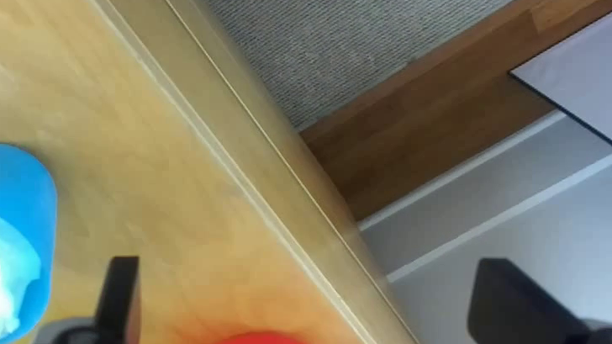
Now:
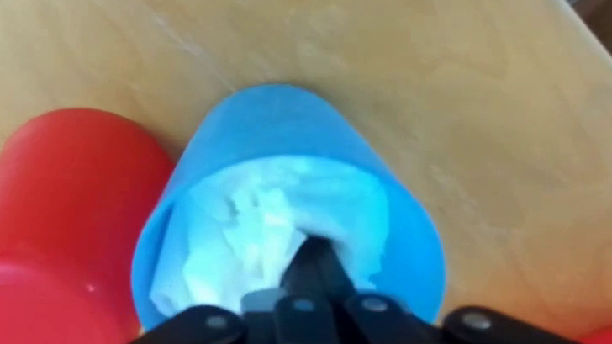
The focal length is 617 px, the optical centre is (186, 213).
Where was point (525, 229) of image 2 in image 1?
[185, 266]
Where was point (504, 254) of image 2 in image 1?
[172, 281]
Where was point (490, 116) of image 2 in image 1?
[159, 193]
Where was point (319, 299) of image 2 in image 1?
on the gripper
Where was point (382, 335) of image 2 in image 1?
on the gripper
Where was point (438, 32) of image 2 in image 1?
[125, 138]
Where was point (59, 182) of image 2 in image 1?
out of view
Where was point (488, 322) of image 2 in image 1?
on the gripper
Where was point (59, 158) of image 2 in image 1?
out of view
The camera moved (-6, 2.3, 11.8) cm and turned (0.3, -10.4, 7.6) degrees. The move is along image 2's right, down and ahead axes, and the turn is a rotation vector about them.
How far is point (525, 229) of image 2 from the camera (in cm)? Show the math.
In image 1: (185, 266)
Lens distortion: small
With the camera's turn undone = (185, 266) rotated by (-0.3, 10.4, -7.6) degrees = (305, 262)
Disparity in x = 305 - 525 = -220 px
Pixels from centre = 305 - 186 = 119 px
Depth = (focal length * move right - pixels from centre * move ahead) / disparity = (617 * (-6) - 119 * 11.8) / (-220) = (-3702 - 1404.2) / (-220) = -5106.2 / (-220) = 23.2 cm
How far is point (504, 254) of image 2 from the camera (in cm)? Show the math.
In image 1: (172, 281)
Lens distortion: small
With the camera's turn undone = (172, 281) rotated by (-0.3, 10.4, -7.6) degrees = (294, 279)
Disparity in x = 294 - 504 = -210 px
Pixels from centre = 294 - 186 = 108 px
Depth = (focal length * move right - pixels from centre * move ahead) / disparity = (617 * (-6) - 108 * 11.8) / (-210) = (-3702 - 1274.4) / (-210) = -4976.4 / (-210) = 23.7 cm
